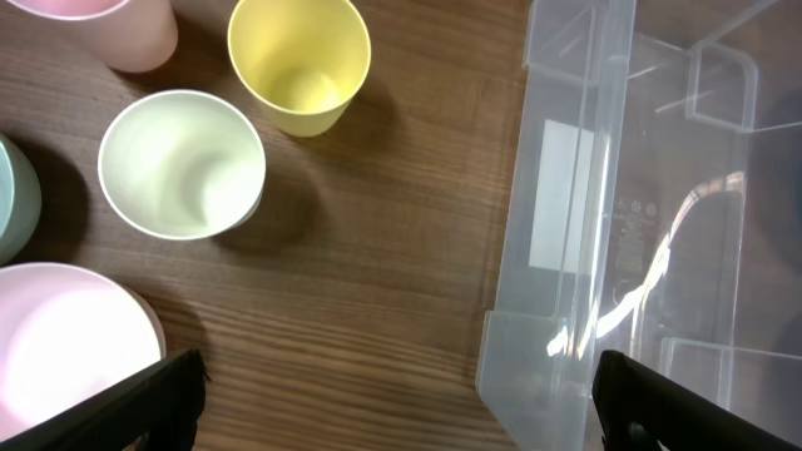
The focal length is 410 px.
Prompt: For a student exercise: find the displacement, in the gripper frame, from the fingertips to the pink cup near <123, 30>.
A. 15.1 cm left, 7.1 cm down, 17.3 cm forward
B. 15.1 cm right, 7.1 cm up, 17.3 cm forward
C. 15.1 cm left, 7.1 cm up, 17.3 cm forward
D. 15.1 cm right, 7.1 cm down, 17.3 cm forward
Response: C. 15.1 cm left, 7.1 cm up, 17.3 cm forward

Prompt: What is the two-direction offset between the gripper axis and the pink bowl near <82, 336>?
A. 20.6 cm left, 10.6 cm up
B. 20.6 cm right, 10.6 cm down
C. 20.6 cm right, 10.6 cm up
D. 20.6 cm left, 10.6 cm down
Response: D. 20.6 cm left, 10.6 cm down

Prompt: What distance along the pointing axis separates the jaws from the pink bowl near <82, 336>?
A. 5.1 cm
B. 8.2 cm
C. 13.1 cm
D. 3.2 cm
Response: C. 13.1 cm

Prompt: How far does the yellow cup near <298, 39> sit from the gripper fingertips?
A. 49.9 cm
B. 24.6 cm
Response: B. 24.6 cm

